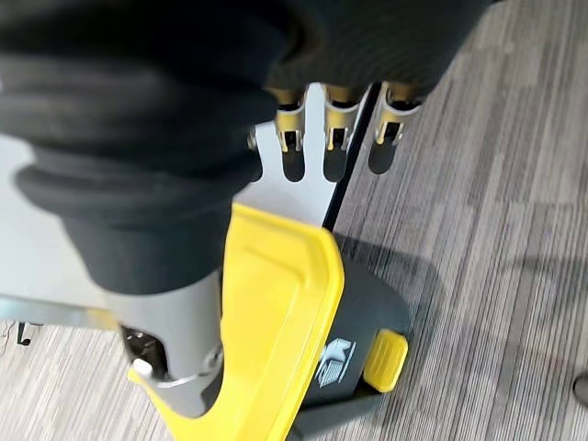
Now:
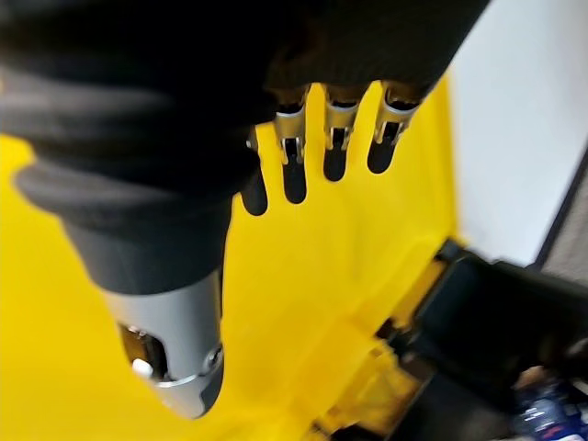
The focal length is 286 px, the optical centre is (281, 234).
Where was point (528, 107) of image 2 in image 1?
hidden
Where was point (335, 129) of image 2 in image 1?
on the gripper
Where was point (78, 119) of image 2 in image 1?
on the gripper
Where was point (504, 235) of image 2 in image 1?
[273, 192]
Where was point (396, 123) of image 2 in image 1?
on the gripper
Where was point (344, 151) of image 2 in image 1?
on the gripper
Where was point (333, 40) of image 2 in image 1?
on the gripper
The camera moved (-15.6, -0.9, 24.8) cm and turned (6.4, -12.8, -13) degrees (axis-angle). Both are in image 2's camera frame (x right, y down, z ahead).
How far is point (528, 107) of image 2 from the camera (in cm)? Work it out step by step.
Same point in image 1: hidden, so can't triangulate
Depth by eye ≈ 35.1 cm
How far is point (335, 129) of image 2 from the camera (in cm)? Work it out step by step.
Same point in image 1: it moves with the camera, so can't triangulate
Depth by eye ≈ 13.6 cm
